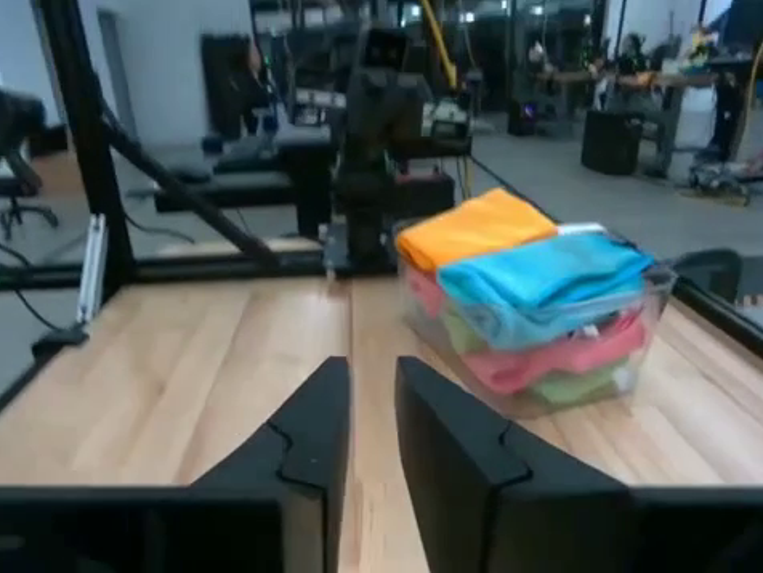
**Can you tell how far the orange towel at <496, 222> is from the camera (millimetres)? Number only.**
546

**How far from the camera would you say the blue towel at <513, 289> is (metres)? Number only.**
0.418

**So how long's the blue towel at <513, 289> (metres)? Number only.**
0.173

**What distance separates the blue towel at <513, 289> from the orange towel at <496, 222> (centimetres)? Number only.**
14.8

